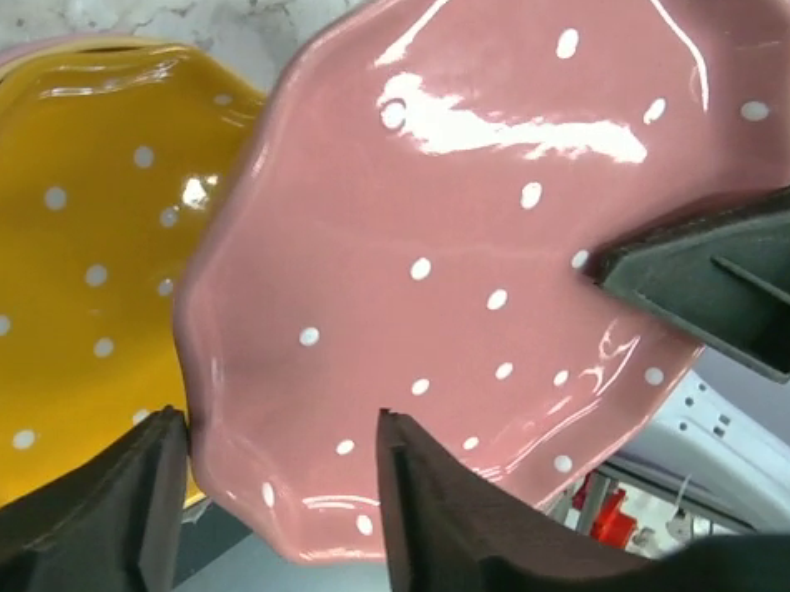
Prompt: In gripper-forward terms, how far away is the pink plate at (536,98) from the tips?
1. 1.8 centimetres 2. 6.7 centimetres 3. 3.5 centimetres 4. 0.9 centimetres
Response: 2

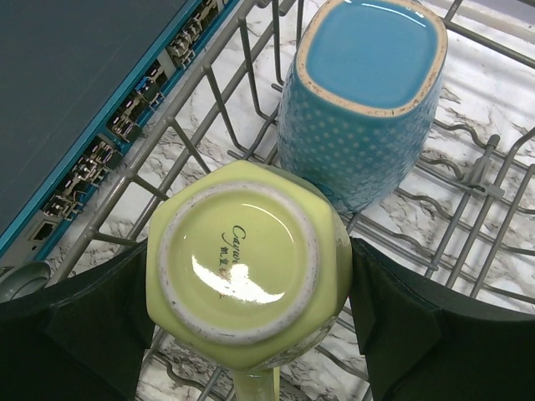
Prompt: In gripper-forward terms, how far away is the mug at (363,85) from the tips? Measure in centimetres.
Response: 2.4 centimetres

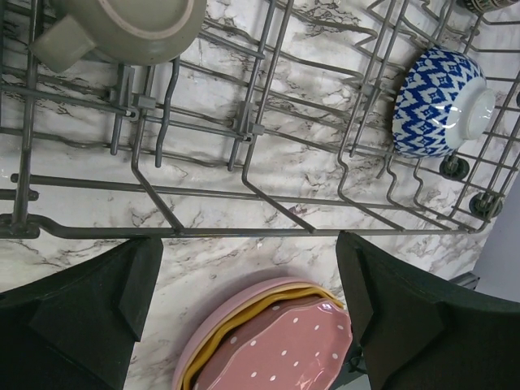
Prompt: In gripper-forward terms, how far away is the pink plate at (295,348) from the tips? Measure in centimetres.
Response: 1.0 centimetres

